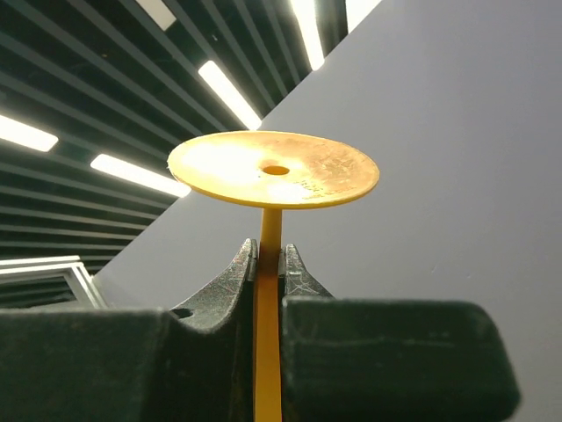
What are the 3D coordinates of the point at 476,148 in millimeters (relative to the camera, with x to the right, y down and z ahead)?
(309, -99, 561)

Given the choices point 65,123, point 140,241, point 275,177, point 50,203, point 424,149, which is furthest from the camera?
point 50,203

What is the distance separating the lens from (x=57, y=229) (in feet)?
8.305

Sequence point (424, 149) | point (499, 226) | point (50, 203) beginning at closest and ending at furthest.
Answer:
point (499, 226)
point (424, 149)
point (50, 203)

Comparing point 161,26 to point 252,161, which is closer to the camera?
point 252,161

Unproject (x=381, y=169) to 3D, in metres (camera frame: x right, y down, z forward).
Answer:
(0.165, -0.069, 0.607)

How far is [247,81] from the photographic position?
2.665 meters

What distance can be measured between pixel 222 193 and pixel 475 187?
21.91 inches

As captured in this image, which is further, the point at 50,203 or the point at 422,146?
the point at 50,203

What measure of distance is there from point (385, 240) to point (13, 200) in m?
2.382

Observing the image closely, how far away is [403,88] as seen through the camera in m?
0.609

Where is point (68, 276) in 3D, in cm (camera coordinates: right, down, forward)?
(-47.2, 14.6, 73.8)

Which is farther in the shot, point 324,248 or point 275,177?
point 324,248

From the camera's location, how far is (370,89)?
2.063ft

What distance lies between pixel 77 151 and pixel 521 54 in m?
2.294

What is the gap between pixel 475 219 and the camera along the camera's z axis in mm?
551

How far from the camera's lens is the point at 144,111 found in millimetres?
2214

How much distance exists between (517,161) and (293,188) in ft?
1.850

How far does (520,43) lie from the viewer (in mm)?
555

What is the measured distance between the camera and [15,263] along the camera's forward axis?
635mm

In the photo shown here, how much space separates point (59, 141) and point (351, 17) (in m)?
2.164

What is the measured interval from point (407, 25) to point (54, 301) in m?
3.858

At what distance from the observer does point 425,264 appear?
1.865 feet
